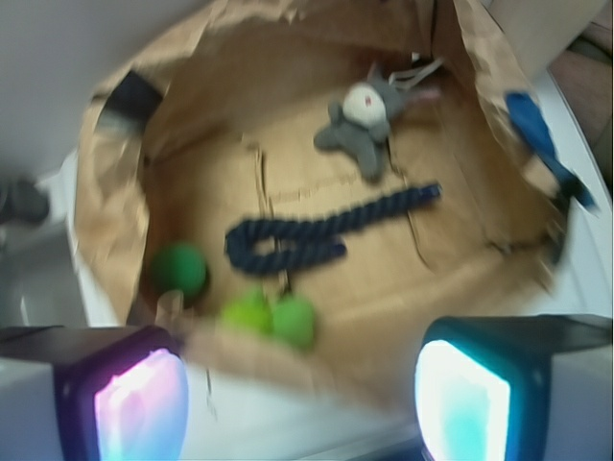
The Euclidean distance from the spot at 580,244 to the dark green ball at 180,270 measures 31 centimetres.
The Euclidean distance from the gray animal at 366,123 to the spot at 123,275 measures 17 centimetres.
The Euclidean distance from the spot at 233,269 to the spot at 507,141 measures 19 centimetres.
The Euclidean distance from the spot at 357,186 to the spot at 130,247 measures 17 centimetres.
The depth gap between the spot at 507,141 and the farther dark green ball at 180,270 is 7 centimetres.
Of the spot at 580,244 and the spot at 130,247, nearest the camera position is the spot at 130,247.
